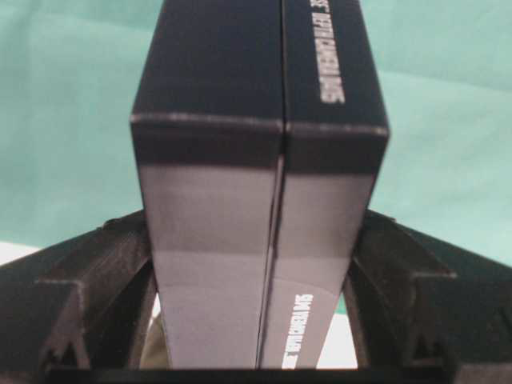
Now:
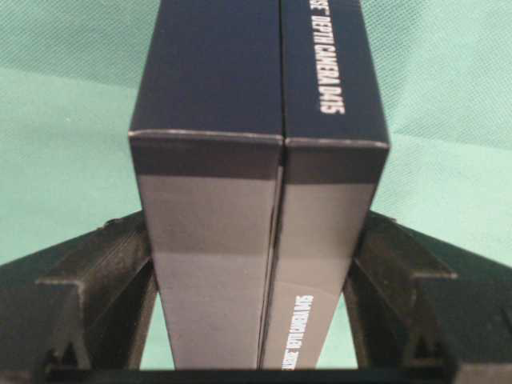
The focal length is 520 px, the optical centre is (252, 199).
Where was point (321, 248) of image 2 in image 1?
moved
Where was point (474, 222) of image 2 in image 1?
[399, 127]
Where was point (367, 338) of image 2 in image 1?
on the gripper
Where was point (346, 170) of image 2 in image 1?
moved
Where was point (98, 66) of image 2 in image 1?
hidden
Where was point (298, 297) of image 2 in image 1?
moved
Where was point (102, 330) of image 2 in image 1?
on the gripper
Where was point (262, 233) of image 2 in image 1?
moved
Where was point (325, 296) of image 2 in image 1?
moved
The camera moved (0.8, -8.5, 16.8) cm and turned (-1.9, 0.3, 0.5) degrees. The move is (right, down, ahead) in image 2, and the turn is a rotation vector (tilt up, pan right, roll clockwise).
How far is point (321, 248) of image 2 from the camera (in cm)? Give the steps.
Same point in image 1: it moved, so can't triangulate
Depth ≈ 11.7 cm
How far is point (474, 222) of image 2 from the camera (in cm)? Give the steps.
Same point in image 1: (399, 127)
Lens distortion: small
Corrected for the turn = (399, 127) rotated by (1.9, -0.3, -0.5) degrees = (396, 108)
Shift in y = 108 - 222 = -114 px
Pixels from centre = 108 - 199 = -91 px
Depth = (focal length × move down - pixels from centre × move ahead) / shift = (520 × (-8.5) - (-91) × 16.8) / (-114) = (-4420 - (-1528.8)) / (-114) = -2891.2 / (-114) = 25.4 cm
